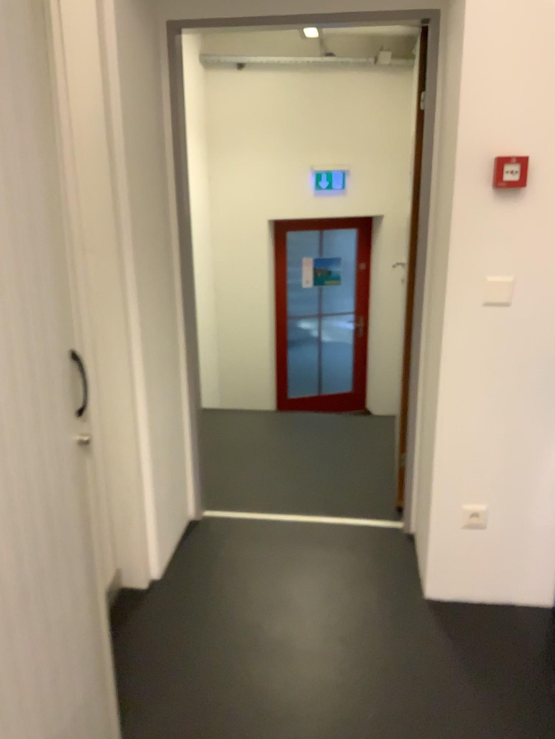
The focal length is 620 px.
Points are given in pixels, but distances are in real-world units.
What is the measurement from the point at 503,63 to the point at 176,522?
210 centimetres

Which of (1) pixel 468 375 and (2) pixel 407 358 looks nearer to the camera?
(1) pixel 468 375

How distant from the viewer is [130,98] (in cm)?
203

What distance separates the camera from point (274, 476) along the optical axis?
10.5 feet

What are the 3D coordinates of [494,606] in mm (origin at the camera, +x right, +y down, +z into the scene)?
(792, 891, 2246)

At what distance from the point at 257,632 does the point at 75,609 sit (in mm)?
924

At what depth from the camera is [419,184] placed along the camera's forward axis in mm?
2299

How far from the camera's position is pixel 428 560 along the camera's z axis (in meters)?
2.26

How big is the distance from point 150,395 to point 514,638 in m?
1.51

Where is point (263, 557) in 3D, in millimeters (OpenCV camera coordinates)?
(-54, 801, 2525)

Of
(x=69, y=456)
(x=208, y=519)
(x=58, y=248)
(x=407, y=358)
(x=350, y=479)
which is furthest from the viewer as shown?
(x=350, y=479)

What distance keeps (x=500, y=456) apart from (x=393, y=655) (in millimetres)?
745

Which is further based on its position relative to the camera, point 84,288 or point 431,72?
point 431,72

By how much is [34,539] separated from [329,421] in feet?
9.37

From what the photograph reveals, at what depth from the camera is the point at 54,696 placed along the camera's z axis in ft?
4.20

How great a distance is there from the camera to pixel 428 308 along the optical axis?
7.58ft

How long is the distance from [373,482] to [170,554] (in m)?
1.11

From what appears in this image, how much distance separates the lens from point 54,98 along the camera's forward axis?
3.87 ft

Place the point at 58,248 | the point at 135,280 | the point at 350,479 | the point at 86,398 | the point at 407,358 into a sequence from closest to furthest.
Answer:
the point at 58,248
the point at 86,398
the point at 135,280
the point at 407,358
the point at 350,479

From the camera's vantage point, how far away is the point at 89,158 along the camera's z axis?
187cm

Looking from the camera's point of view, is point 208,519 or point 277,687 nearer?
point 277,687

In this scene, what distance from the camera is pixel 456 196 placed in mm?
1869

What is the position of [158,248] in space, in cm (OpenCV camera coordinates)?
(-43, -42, 228)
